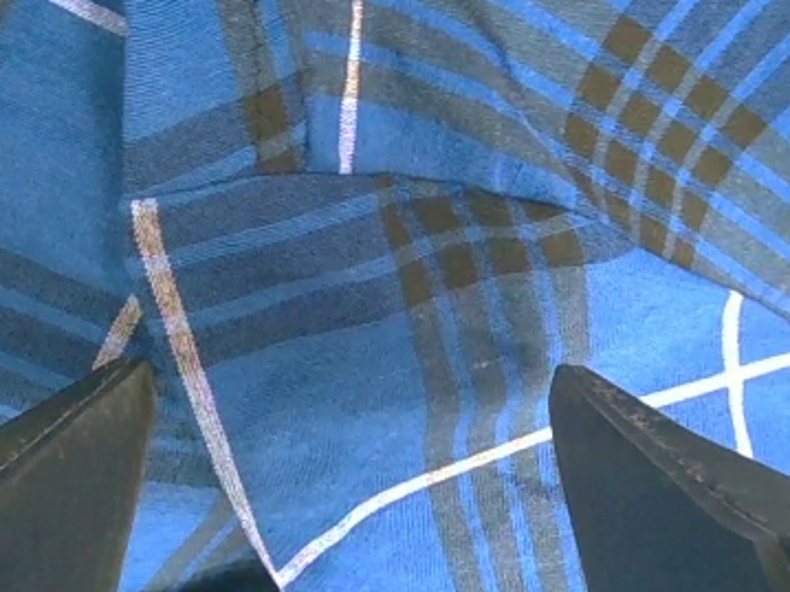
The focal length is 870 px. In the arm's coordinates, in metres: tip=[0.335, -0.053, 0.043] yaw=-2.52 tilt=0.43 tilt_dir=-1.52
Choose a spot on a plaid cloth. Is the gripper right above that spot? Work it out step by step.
Plaid cloth: pixel (353, 84)
Spot straight below the gripper: (347, 381)
Offset right in the picture ~ 0.003 m
Offset up in the picture ~ 0.049 m
Picture right, in the arm's axes = (cos(yaw), sin(yaw)) = (cos(-2.52), sin(-2.52)) = (-0.813, -0.582)
Picture up, in the arm's axes = (-sin(yaw), cos(yaw)) = (0.582, -0.813)
Move = offset right * picture right + offset up * picture up = 0.003 * (-0.813, -0.582) + 0.049 * (0.582, -0.813) = (0.026, -0.042) m
Target = tip + move = (0.335, -0.053) + (0.026, -0.042) = (0.361, -0.095) m
Length of the move = sqrt(0.026**2 + (-0.042)**2) = 0.049 m
Lined up (within 0.02 m)? 0.049 >= 0.02, so no
